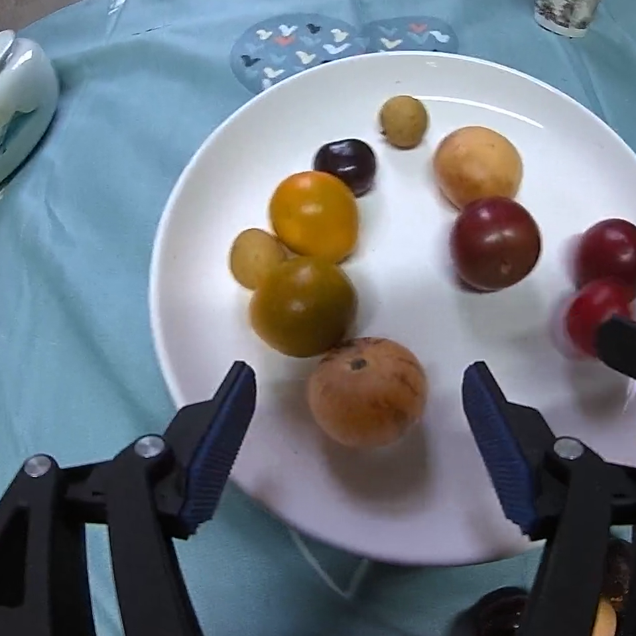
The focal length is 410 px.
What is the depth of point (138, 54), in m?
0.263
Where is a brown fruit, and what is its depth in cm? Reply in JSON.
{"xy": [368, 392], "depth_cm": 12.5}
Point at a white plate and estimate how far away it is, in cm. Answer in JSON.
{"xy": [590, 120], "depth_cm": 19.7}
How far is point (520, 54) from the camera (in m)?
0.265
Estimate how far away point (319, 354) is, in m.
0.151
